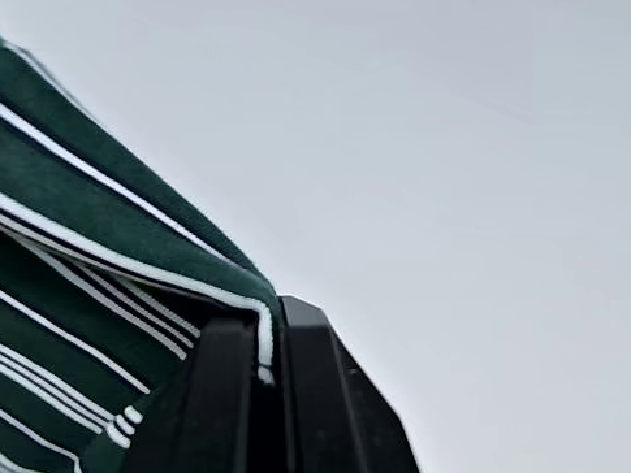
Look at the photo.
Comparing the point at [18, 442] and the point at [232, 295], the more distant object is the point at [18, 442].
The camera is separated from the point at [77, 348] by 3.8 in.
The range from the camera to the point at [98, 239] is 3.3 in.
